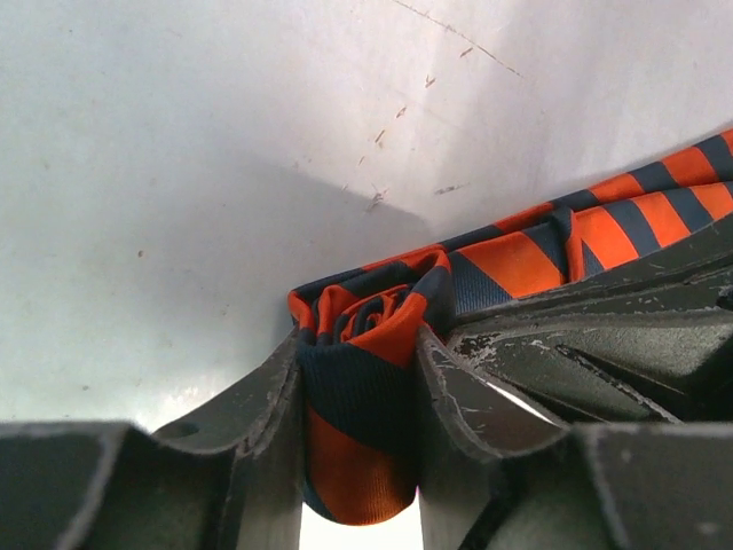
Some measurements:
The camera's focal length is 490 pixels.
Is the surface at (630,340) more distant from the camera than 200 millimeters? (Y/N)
N
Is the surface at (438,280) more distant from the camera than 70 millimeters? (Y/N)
Y
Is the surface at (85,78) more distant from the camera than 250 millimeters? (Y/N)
N
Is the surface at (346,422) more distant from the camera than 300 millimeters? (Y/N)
N
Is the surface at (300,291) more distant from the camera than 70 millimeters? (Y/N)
Y
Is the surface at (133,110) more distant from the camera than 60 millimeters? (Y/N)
Y
